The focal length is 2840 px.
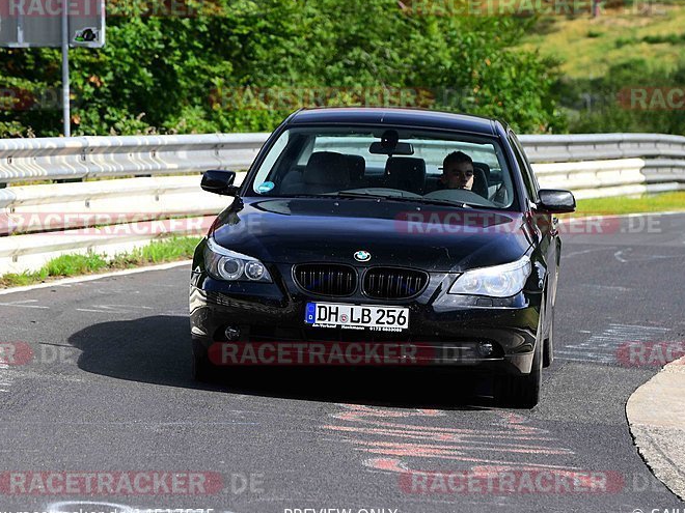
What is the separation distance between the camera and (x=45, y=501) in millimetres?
9955

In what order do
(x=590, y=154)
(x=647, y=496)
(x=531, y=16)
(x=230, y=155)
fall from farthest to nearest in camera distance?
1. (x=531, y=16)
2. (x=590, y=154)
3. (x=230, y=155)
4. (x=647, y=496)

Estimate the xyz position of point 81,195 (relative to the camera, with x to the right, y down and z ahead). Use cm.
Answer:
(-216, -51, 2351)

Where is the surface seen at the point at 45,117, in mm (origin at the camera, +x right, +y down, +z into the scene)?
(-5008, -2342, 47897)

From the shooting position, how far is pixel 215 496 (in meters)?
10.2

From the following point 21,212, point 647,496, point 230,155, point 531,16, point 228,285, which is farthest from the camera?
point 531,16

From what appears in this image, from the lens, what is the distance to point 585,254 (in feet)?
97.9

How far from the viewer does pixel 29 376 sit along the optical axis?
14.5 metres

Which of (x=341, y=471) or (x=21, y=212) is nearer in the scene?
(x=341, y=471)

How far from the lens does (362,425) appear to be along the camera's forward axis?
13.0 metres

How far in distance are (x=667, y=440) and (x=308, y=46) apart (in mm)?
46177

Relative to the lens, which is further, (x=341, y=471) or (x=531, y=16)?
(x=531, y=16)

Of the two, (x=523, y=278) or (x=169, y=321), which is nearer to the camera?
(x=523, y=278)

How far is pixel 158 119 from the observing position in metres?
50.8

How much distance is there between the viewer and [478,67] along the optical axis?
6430 cm

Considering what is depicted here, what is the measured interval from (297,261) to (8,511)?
444 centimetres

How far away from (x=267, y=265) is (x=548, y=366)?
342 cm

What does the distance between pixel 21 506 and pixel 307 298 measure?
4159 mm

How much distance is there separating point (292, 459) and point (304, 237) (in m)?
2.91

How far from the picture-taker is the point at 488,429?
13.3 meters

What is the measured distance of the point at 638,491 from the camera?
440 inches

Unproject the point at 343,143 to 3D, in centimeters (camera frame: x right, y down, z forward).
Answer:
(0, -92, 2319)

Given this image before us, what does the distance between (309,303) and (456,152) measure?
124 inches
